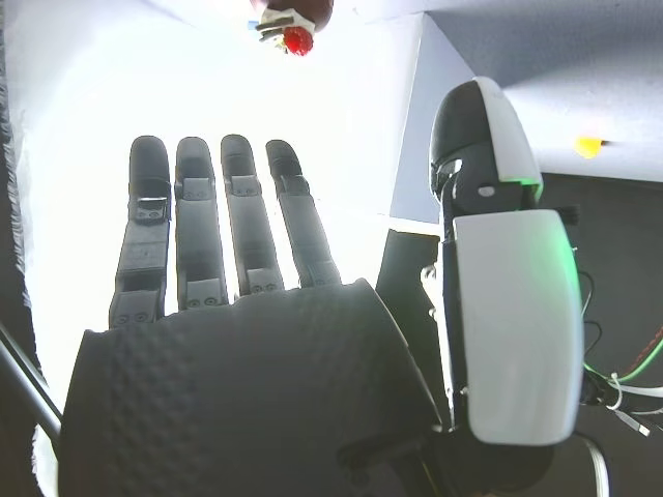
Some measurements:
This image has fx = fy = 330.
### If I'm looking through this camera, how far away is the spot at pixel column 34, row 293? In meters, please. A rough figure will do.
I'd say 0.32 metres.

### Please report the distance between the lens and the spot at pixel column 33, row 187. In meters, please. A rough figure will do.
Roughly 0.30 metres.

### Let me know the depth of the spot at pixel column 16, row 172. In meters, please. A rough figure will do.
0.29 metres.

